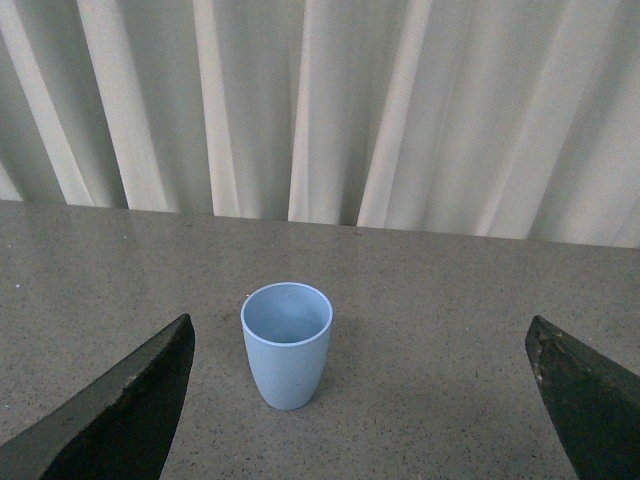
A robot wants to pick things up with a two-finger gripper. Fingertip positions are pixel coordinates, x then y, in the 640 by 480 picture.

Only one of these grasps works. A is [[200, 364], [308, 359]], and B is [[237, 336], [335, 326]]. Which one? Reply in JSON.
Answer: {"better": "B", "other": "finger_hits_object"}

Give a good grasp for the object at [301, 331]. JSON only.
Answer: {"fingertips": [[236, 337], [338, 333]]}

